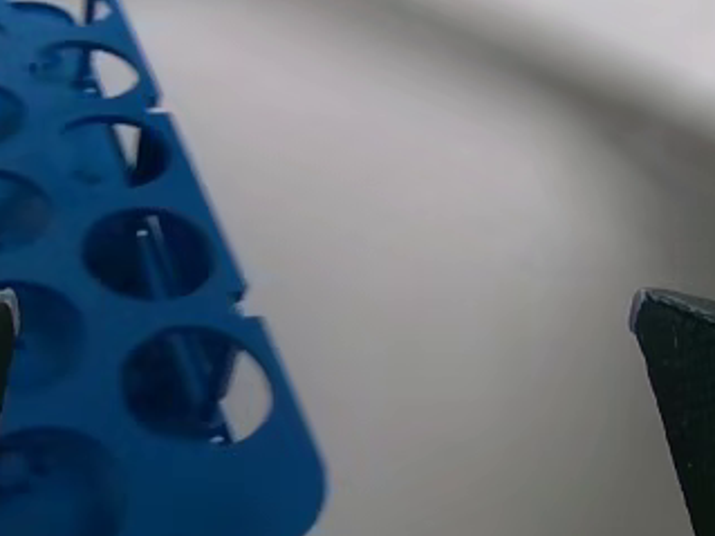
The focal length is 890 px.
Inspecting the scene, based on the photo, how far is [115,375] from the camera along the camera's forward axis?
5.83 inches

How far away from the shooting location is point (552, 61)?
0.388m

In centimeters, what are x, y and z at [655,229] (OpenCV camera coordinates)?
(10.0, -1.3, 31.2)

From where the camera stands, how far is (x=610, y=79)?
390 millimetres

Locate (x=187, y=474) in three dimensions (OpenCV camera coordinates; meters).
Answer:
(-0.027, 0.033, 0.140)

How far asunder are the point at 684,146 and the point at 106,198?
0.850 feet

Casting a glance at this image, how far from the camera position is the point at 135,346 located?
15.4cm

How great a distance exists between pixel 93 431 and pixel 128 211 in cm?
5.7

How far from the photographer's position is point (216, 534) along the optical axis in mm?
135

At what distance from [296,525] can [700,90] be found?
0.329m

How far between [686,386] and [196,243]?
0.111m

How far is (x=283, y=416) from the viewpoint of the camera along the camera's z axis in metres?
0.155

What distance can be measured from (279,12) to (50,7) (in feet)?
0.422

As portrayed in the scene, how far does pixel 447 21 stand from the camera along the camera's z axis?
0.388 metres

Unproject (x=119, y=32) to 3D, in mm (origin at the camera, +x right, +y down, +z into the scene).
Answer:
(-65, -65, 234)

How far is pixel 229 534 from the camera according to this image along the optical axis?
0.136 meters

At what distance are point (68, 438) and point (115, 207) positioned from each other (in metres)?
0.057

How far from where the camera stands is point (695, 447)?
94 mm
